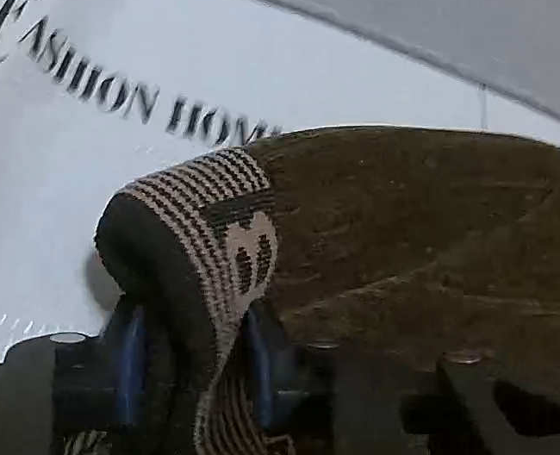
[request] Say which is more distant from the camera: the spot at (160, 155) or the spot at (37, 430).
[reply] the spot at (160, 155)
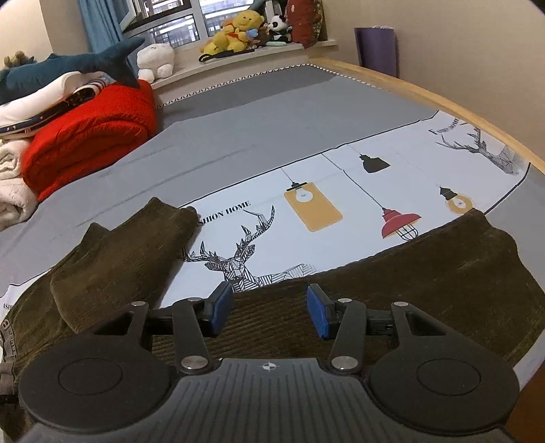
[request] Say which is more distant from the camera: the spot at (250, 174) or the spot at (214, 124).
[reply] the spot at (214, 124)
